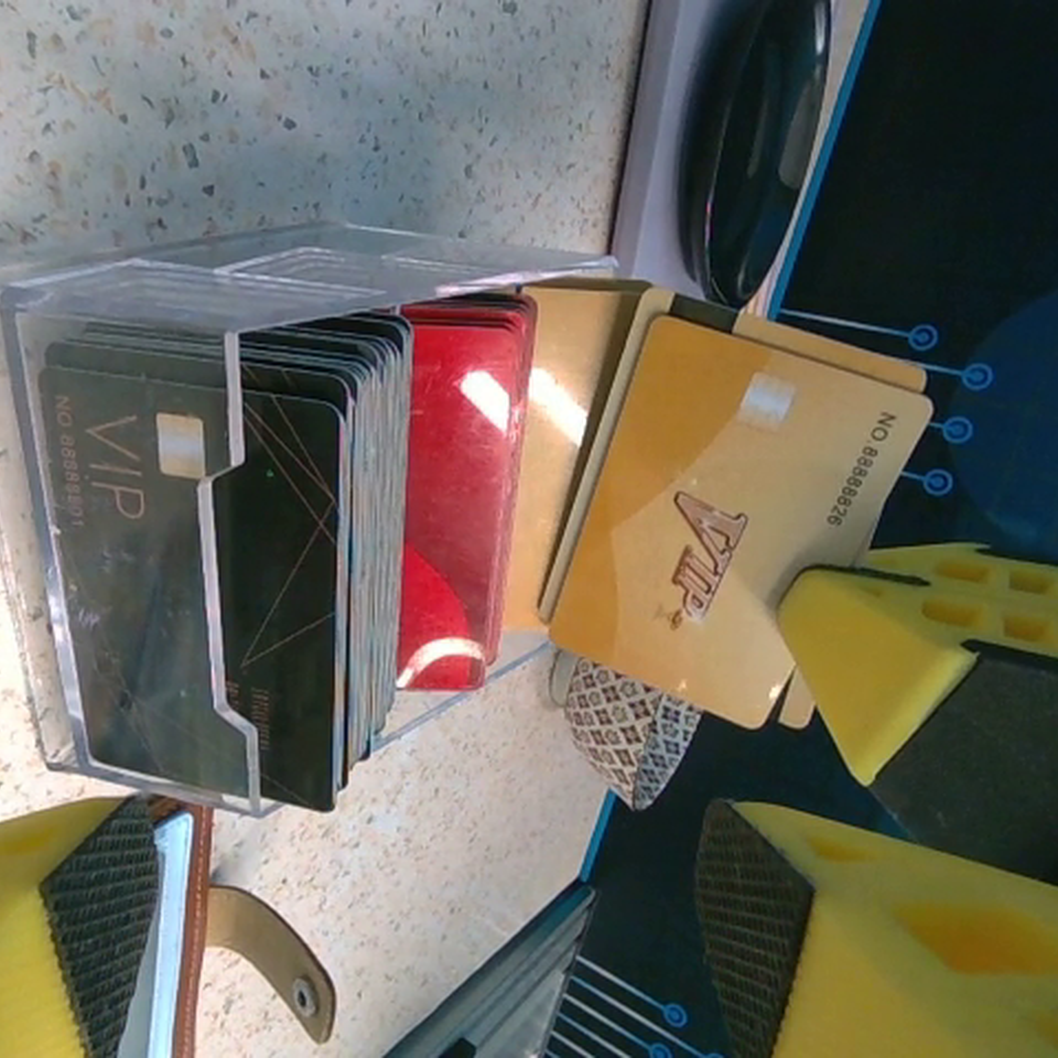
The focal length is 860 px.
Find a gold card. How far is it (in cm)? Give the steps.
Location: (754, 461)
Endpoints: (597, 478), (843, 563)
Span in pixels = sqrt((843 - 597)**2 + (563 - 478)**2) = 260 px
Physical span ~ 5.3 cm
Distance from the camera = focal length * physical span / span in pixels = 860 * 5.3 / 260 = 17.5 cm
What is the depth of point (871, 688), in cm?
16.2
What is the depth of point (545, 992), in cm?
66.0
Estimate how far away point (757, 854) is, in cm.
7.9
